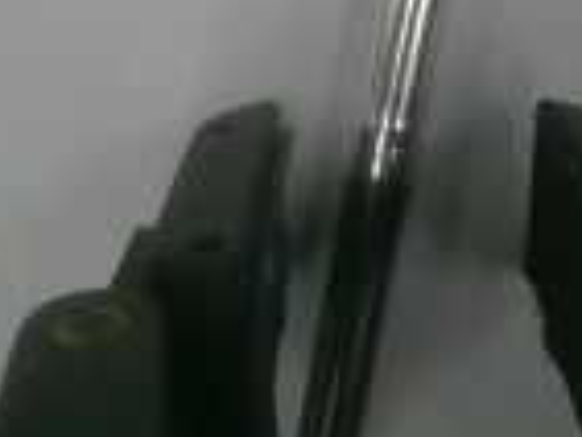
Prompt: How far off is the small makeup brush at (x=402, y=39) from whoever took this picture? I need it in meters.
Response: 0.107 meters

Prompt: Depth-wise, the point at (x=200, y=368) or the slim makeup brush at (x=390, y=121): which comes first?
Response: the point at (x=200, y=368)

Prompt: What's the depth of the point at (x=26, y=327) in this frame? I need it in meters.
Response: 0.067 meters

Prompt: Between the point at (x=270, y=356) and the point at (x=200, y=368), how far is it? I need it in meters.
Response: 0.013 meters

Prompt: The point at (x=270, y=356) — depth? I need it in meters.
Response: 0.084 meters

